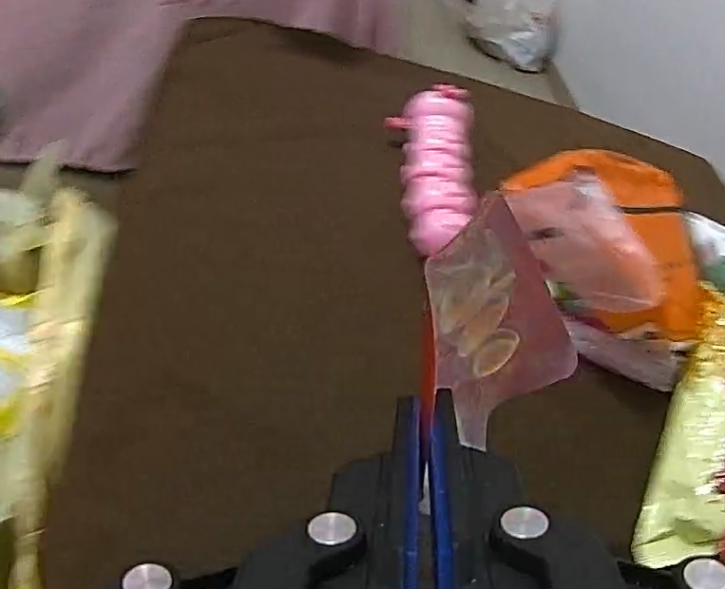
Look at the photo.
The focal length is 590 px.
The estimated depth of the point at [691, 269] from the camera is 307mm.
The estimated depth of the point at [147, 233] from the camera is 254mm.
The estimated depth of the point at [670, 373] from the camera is 266mm.
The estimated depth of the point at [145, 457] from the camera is 189mm.
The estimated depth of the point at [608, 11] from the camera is 1411mm.
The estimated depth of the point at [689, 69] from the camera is 1056mm.
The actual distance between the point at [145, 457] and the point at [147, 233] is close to 109mm.
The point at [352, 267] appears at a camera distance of 277mm.
